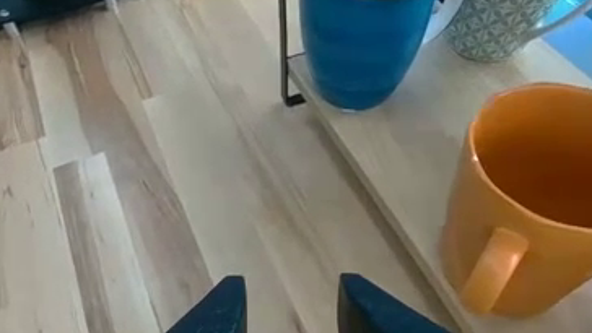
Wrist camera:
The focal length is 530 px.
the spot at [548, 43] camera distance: 448 mm
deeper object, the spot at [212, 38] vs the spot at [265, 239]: The spot at [212, 38]
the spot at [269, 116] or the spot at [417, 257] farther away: The spot at [269, 116]
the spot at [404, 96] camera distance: 403 mm
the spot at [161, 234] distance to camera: 378 mm
